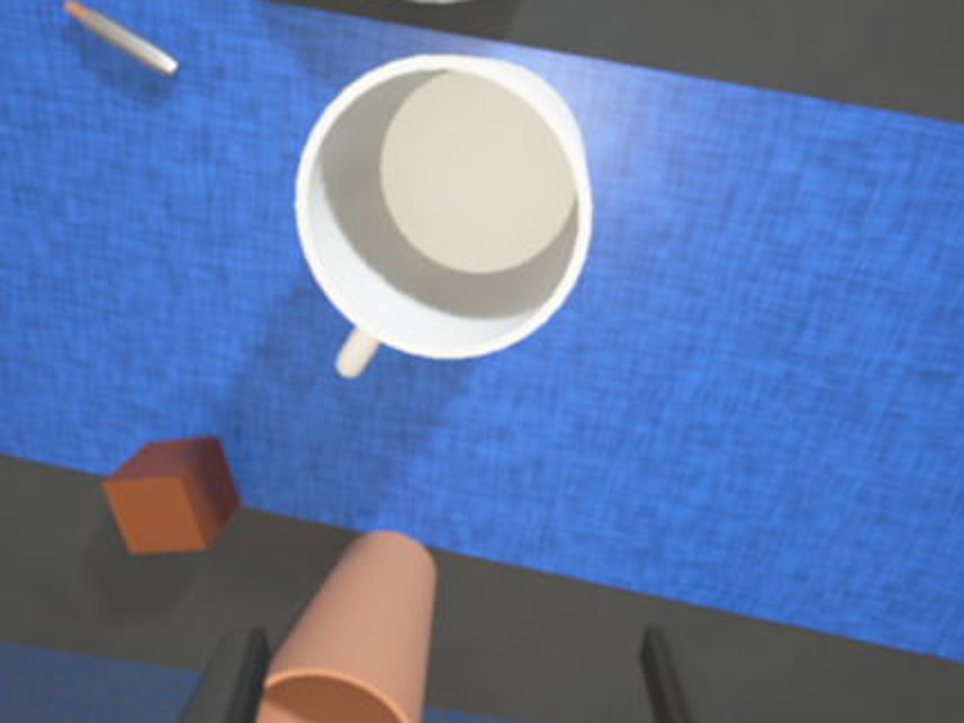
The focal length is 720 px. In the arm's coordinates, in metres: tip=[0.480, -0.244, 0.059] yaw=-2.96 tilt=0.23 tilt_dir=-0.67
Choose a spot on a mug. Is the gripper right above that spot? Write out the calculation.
Mug: at (444, 206)
Spot straight below the gripper: (519, 330)
Offset right in the picture ≈ -0.039 m
Offset up in the picture ≈ 0.020 m
Picture right, in the arm's axes = (cos(yaw), sin(yaw)) = (cos(-2.96), sin(-2.96)) = (-0.984, -0.181)
Picture up, in the arm's axes = (-sin(yaw), cos(yaw)) = (0.181, -0.984)
Move = offset right × picture right + offset up × picture up = -0.039 × (-0.984, -0.181) + 0.020 × (0.181, -0.984) = (0.042, -0.013) m
New position = tip + move = (0.480, -0.244) + (0.042, -0.013) = (0.522, -0.257) m
Length of the move = √(0.042² + (-0.013)²) = 0.044 m
Lined up (within 0.02 m)? 0.044 ≥ 0.02, so no
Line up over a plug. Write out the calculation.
Plug: at (125, 39)
Spot straight below the gripper: (519, 330)
Offset right in the picture ≈ -0.169 m
Offset up in the picture ≈ 0.084 m
Picture right, in the arm's axes = (cos(yaw), sin(yaw)) = (cos(-2.96), sin(-2.96)) = (-0.984, -0.181)
Picture up, in the arm's axes = (-sin(yaw), cos(yaw)) = (0.181, -0.984)
Move = offset right × picture right + offset up × picture up = -0.169 × (-0.984, -0.181) + 0.084 × (0.181, -0.984) = (0.181, -0.052) m
New position = tip + move = (0.480, -0.244) + (0.181, -0.052) = (0.661, -0.296) m
Length of the move = √(0.181² + (-0.052)²) = 0.188 m
Lined up before the move (within 0.02 m)? 0.188 ≥ 0.02, so no
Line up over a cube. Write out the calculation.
Cube: at (172, 494)
Spot straight below the gripper: (519, 330)
Offset right in the picture ≈ -0.164 m
Offset up in the picture ≈ -0.112 m
Picture right, in the arm's axes = (cos(yaw), sin(yaw)) = (cos(-2.96), sin(-2.96)) = (-0.984, -0.181)
Picture up, in the arm's axes = (-sin(yaw), cos(yaw)) = (0.181, -0.984)
Move = offset right × picture right + offset up × picture up = -0.164 × (-0.984, -0.181) + (-0.112) × (0.181, -0.984) = (0.141, 0.140) m
New position = tip + move = (0.480, -0.244) + (0.141, 0.140) = (0.621, -0.104) m
Length of the move = √(0.141² + 0.140²) = 0.199 m
Lined up before the move (within 0.02 m)? 0.199 ≥ 0.02, so no
